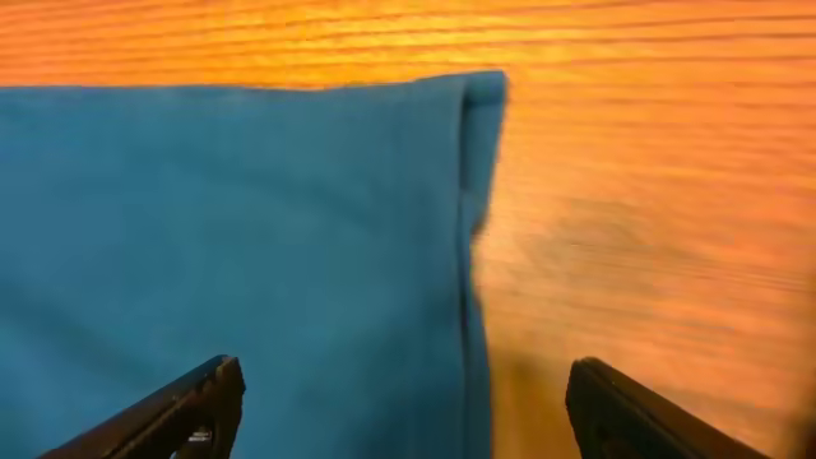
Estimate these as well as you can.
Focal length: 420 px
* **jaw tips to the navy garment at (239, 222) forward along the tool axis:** 10.5cm
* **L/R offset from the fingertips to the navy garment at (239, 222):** 7.8cm to the left
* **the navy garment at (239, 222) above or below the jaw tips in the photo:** above
